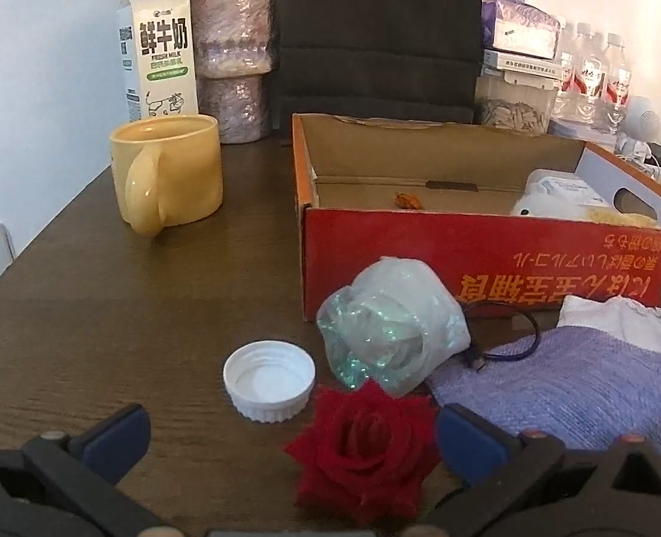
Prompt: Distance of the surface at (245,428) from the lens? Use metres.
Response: 0.19 metres

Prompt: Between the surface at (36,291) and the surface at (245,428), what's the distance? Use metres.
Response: 0.20 metres

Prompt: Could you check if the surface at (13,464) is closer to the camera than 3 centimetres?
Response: no

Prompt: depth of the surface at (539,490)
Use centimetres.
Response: 7 centimetres

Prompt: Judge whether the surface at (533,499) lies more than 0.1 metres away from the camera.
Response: no

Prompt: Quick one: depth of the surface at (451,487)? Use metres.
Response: 0.17 metres

